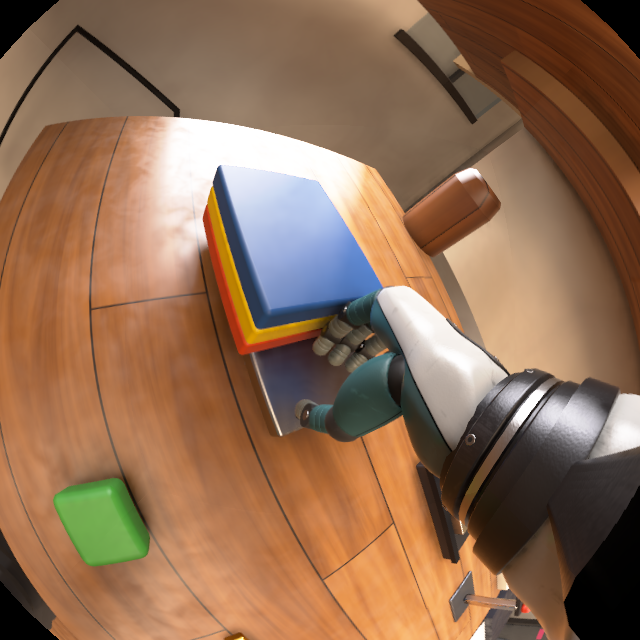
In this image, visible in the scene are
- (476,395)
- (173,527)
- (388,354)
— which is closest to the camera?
(476,395)

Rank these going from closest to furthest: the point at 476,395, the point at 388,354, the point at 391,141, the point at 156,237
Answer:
the point at 476,395 → the point at 388,354 → the point at 156,237 → the point at 391,141

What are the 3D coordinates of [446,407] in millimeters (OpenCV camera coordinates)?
(39, 27, 67)

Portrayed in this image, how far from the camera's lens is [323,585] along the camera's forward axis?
6.19 inches

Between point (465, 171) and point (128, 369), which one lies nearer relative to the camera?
point (128, 369)

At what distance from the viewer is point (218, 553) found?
0.439 ft

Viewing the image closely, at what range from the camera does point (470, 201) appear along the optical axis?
42.2cm

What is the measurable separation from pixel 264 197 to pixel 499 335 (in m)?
0.710

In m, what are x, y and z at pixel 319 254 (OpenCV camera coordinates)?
(0.000, -0.051, 0.190)

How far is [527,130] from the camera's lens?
0.373 meters

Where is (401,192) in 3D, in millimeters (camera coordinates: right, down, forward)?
(621, -972, 1656)

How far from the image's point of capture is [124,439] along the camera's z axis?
13.8 cm

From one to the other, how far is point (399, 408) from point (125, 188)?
35.1cm

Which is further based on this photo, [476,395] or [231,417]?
[231,417]

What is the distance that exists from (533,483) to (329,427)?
0.329 ft

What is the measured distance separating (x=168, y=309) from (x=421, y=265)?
500 mm

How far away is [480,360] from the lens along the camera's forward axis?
71 mm

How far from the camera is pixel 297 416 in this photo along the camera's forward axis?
0.555 ft

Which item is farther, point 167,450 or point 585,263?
point 585,263

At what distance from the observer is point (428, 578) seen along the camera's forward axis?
0.215m

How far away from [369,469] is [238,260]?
0.260 m

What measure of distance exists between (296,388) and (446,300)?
0.457 metres

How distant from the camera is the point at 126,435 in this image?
141 millimetres
